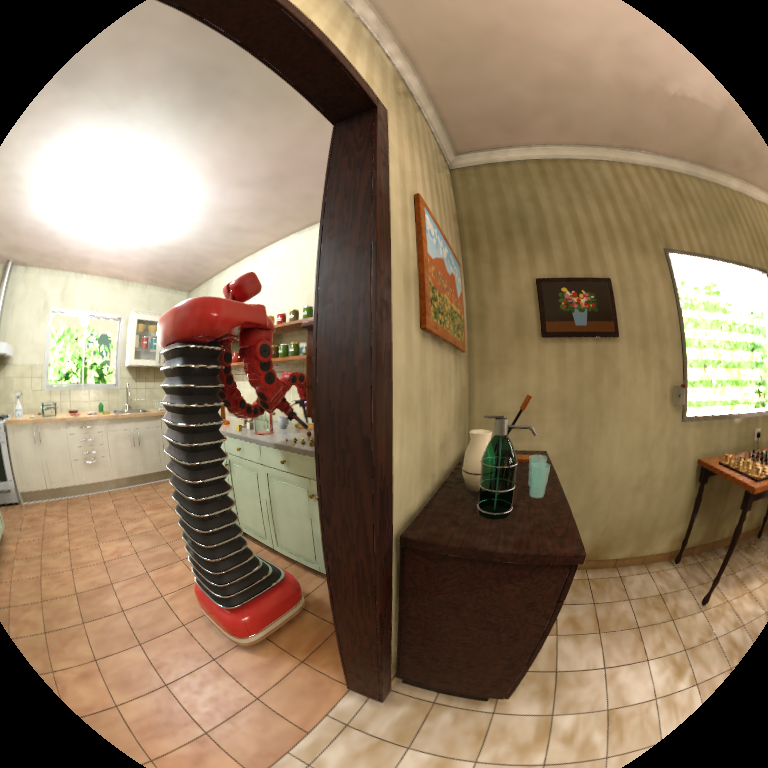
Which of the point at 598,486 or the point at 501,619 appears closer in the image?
the point at 501,619

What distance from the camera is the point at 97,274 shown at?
6.270 feet

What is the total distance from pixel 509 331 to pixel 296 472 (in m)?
1.463

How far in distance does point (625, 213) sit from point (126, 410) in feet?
17.706

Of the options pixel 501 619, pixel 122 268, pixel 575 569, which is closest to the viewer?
pixel 575 569

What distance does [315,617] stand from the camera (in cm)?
104.3

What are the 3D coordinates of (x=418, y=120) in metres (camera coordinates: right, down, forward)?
(0.183, -1.395, 0.952)

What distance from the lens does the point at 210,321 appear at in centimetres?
76.2

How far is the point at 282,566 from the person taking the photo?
1479 mm

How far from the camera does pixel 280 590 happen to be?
1.000 metres

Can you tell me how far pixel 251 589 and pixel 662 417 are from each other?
7.812ft

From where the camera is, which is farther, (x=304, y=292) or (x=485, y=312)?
(x=304, y=292)

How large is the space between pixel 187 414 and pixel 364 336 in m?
0.739

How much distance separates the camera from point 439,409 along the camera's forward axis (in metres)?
0.971

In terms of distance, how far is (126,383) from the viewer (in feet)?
8.262

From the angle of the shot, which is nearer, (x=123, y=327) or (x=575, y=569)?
(x=575, y=569)

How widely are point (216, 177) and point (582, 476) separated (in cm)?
307.8

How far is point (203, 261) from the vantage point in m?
2.495

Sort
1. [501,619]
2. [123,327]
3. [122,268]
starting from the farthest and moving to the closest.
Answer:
1. [123,327]
2. [122,268]
3. [501,619]

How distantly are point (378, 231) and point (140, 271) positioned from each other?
372.8cm

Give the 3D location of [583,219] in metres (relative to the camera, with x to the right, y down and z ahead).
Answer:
(1.272, -1.049, 1.180)

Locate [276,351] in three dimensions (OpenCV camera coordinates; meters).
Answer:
(-0.897, -0.271, 2.143)

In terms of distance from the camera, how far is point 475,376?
5.098 ft
